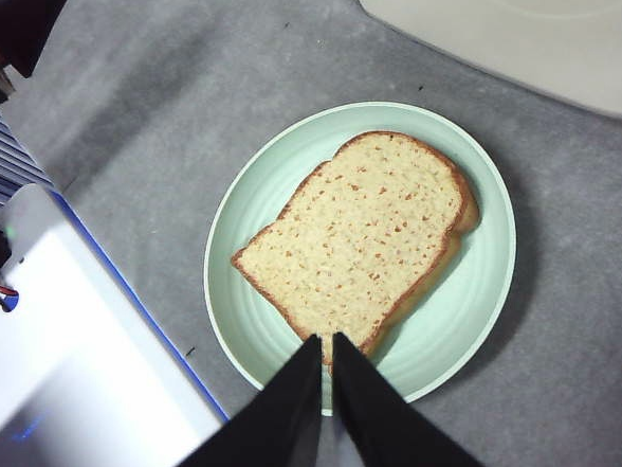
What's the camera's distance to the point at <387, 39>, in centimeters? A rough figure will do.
roughly 37cm
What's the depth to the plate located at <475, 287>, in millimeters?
roughly 275mm
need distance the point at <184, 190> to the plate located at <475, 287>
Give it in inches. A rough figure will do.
roughly 10in
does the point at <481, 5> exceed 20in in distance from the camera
no
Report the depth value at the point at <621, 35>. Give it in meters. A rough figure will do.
roughly 0.23m
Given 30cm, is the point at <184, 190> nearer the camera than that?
no
